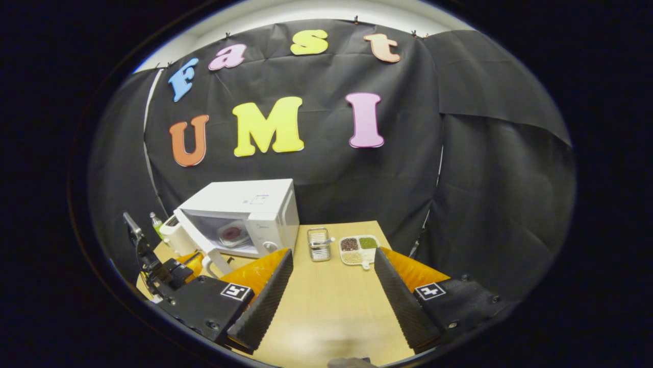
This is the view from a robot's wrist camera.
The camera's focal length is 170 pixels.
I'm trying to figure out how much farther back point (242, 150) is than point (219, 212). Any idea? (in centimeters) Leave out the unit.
32
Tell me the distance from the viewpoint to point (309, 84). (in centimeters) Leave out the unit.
67
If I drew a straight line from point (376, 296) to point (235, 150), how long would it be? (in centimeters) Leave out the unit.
94
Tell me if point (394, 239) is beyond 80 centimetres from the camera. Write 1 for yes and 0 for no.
1
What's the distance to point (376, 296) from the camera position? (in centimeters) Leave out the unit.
38
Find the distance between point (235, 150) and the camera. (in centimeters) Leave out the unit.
73
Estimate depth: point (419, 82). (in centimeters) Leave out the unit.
66
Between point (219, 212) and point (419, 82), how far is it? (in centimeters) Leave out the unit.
122
